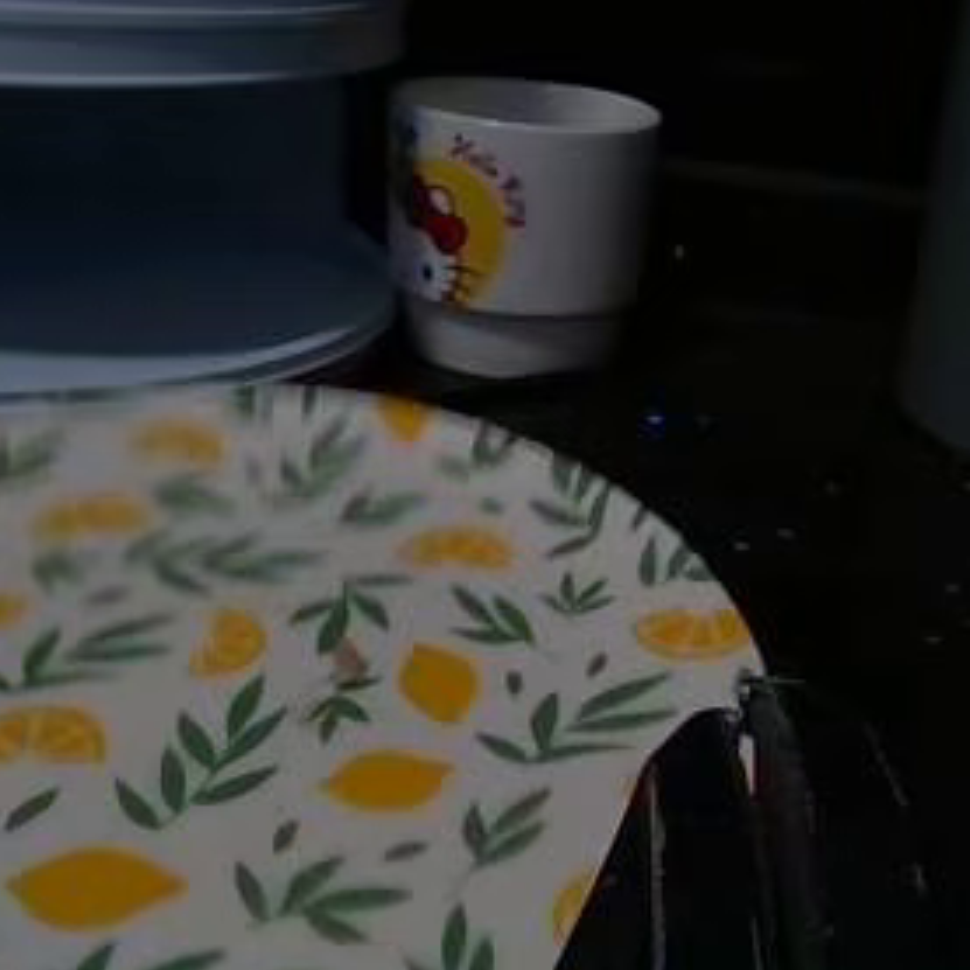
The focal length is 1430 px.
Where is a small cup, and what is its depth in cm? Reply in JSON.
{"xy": [516, 176], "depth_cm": 41.4}
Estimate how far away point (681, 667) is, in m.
0.244
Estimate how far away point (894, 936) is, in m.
0.075
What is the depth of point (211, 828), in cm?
22.1
